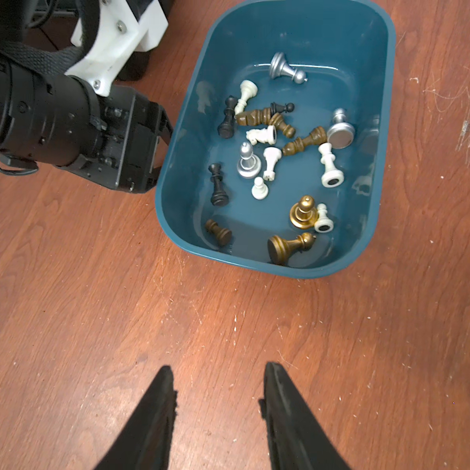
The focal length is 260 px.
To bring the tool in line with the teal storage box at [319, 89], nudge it right.
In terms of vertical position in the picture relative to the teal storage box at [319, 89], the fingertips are further down.
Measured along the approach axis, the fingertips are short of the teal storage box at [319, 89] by 0.258 m.
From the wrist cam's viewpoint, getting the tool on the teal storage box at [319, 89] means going up.
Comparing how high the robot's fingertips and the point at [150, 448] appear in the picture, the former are higher.
